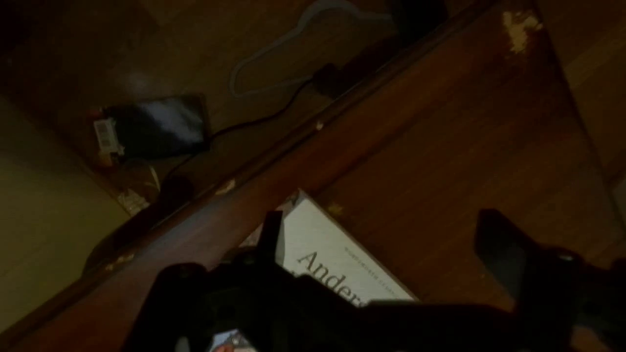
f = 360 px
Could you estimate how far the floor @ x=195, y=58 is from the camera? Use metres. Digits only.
0.673
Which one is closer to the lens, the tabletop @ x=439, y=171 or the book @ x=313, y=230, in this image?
book
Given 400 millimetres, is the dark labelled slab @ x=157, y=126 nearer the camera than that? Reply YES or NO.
NO
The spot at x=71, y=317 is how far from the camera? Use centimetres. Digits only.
21.1
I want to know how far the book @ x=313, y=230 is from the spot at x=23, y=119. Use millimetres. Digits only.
638
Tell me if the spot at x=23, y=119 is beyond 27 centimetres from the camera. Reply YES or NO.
YES
